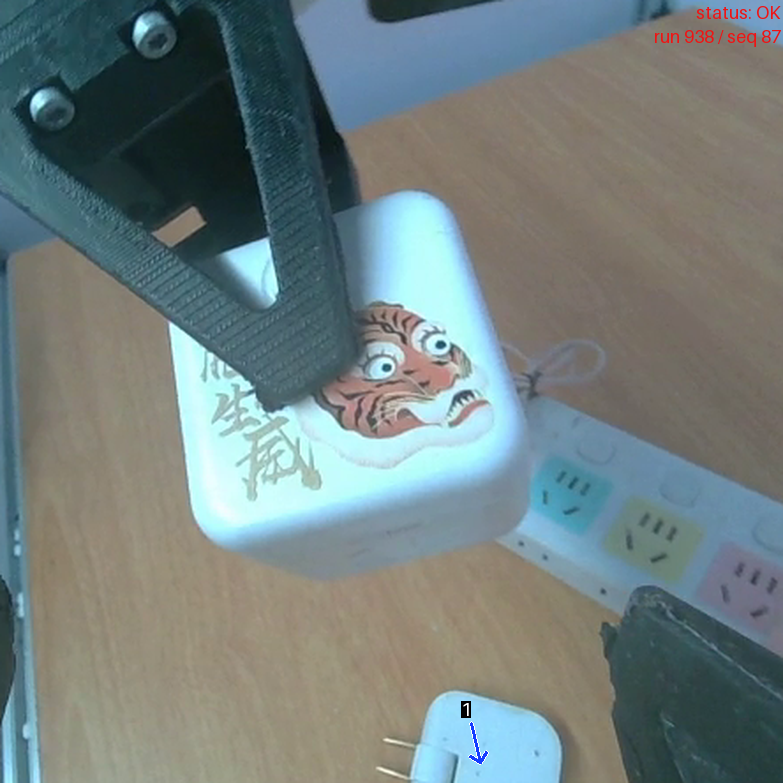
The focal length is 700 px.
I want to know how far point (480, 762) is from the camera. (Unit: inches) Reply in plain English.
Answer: The depth is 11.0 inches.
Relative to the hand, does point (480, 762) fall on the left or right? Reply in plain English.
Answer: Pretty sure it's right.
